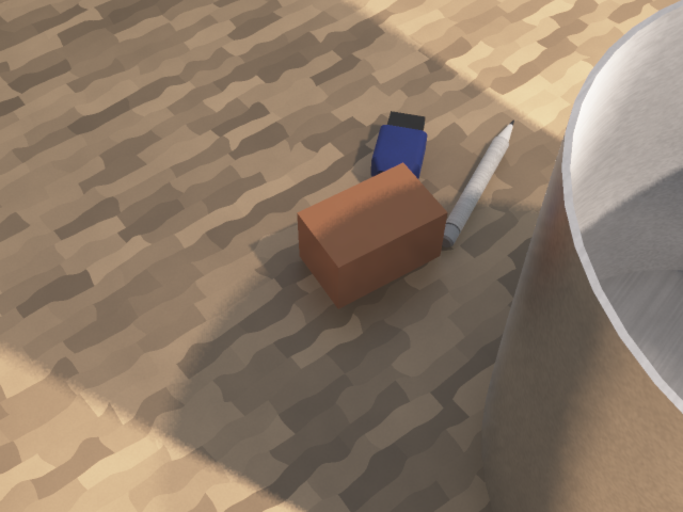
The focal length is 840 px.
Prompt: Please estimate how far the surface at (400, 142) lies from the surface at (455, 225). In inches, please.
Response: 2 inches.

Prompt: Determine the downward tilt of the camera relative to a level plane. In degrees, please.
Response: 54°.

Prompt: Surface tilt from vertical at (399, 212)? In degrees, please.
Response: 90°.

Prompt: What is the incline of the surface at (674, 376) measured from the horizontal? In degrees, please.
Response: 0°.

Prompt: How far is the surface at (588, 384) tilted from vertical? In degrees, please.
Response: 0°.

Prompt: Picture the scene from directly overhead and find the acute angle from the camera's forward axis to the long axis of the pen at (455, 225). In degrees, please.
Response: 27°.

